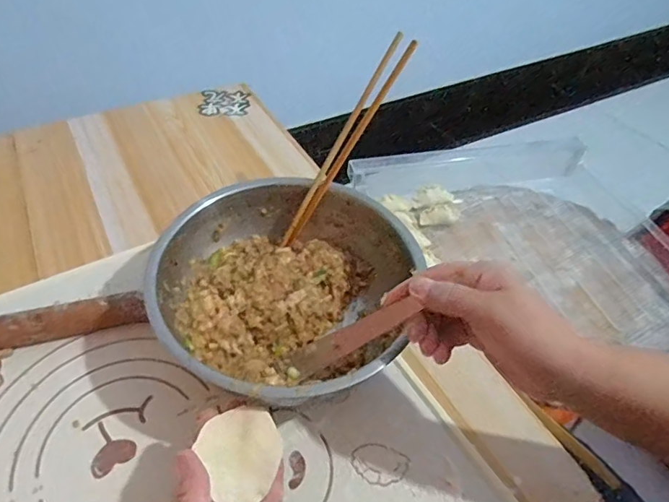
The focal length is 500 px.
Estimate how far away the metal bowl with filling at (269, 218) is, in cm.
44.7
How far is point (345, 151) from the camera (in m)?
0.48
